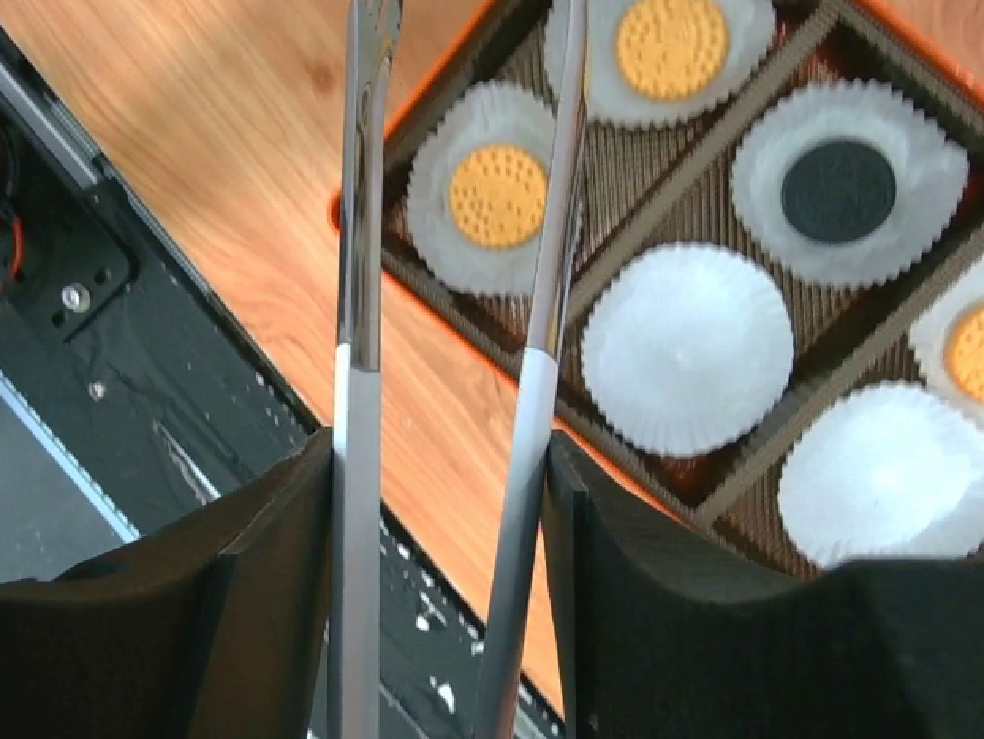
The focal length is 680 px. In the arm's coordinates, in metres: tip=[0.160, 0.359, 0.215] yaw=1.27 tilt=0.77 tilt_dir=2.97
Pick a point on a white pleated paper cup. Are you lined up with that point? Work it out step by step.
White pleated paper cup: pixel (687, 331)
Going straight down, the gripper lands at: (501, 364)
Offset right in the picture ≈ 0.083 m
Offset up in the picture ≈ 0.013 m
Picture right, in the arm's axes = (cos(yaw), sin(yaw)) = (cos(1.27), sin(1.27)) = (0.296, 0.955)
Picture up, in the arm's axes = (-sin(yaw), cos(yaw)) = (-0.955, 0.296)
Move = offset right × picture right + offset up × picture up = 0.083 × (0.296, 0.955) + 0.013 × (-0.955, 0.296) = (0.012, 0.083) m
Goal = tip + move = (0.160, 0.359) + (0.012, 0.083) = (0.172, 0.442) m
Distance to move = √(0.012² + 0.083²) = 0.084 m
Lined up (within 0.02 m)? 0.084 ≥ 0.02, so no
